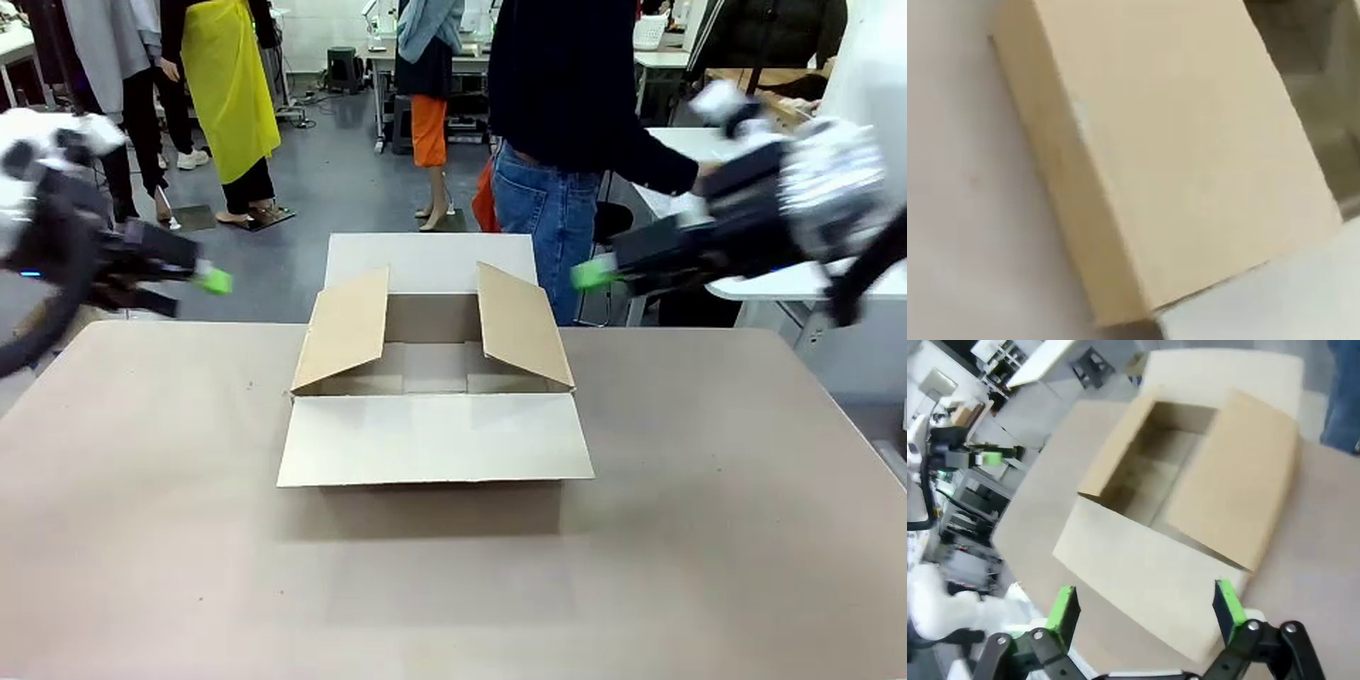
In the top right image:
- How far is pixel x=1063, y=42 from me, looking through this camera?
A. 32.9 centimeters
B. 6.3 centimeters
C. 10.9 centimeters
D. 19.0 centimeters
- A
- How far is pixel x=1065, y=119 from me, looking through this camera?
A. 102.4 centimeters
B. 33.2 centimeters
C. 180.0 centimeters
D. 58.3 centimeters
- B
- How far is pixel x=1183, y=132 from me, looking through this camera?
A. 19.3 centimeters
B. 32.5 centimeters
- B
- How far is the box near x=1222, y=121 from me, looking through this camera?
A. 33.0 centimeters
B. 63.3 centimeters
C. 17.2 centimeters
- A
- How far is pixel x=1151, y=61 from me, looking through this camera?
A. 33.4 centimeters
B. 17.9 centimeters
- A
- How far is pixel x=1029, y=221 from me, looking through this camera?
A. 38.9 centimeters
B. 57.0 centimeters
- A
